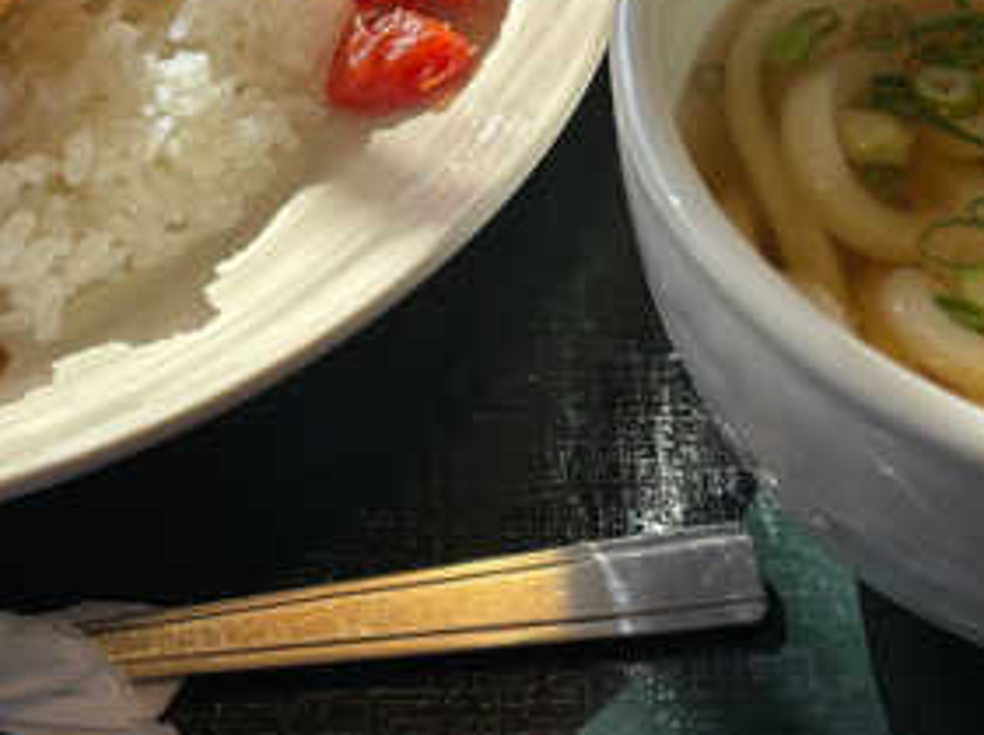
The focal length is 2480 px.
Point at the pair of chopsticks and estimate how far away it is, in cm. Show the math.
Pixel: (460, 610)
Edges: (103, 645), (754, 575)
Apparent size = sqrt((754 - 103)**2 + (645 - 575)**2) = 655 px
Real size ~ 8.6 cm
Distance from the camera = focal length * real size / apparent size = 2480 * 8.6 / 655 = 32.6 cm
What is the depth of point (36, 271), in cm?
38.4
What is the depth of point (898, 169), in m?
0.309
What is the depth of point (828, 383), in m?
0.258
